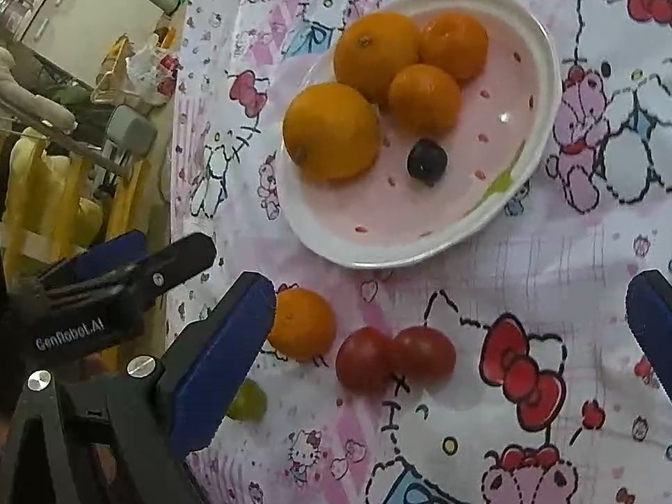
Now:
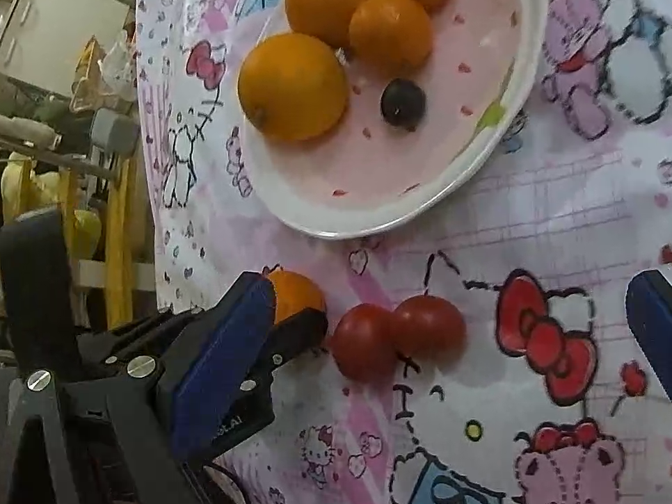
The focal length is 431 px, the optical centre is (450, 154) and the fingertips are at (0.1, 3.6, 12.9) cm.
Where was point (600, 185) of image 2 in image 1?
[583, 251]
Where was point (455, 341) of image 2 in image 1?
[444, 368]
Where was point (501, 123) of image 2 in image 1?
[509, 190]
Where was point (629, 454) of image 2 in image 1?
[581, 479]
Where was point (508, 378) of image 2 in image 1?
[486, 404]
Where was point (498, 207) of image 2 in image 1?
[496, 259]
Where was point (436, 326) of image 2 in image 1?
[430, 353]
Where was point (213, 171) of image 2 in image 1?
[244, 191]
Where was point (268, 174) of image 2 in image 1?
[298, 203]
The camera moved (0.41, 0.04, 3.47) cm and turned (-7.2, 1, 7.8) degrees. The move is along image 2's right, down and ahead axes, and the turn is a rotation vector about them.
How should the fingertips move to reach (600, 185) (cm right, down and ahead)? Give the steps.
Match in image 1: (583, 251)
Lens distortion: too large to triangulate
Estimated depth ≈ 15.9 cm
Right of the camera ≈ 5.8 cm
Down from the camera ≈ 1.2 cm
Offset = (right, down, depth) − fingertips = (5.8, 1.2, 15.9) − (0.1, 3.6, 12.9) = (5.7, -2.4, 3.0) cm
Between the fingers? no
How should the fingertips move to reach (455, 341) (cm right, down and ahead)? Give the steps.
Match in image 1: (444, 368)
Lens distortion: too large to triangulate
Estimated depth ≈ 16.7 cm
Right of the camera ≈ 0.2 cm
Down from the camera ≈ 7.8 cm
Offset = (right, down, depth) − fingertips = (0.2, 7.8, 16.7) − (0.1, 3.6, 12.9) = (0.1, 4.2, 3.8) cm
Between the fingers? no
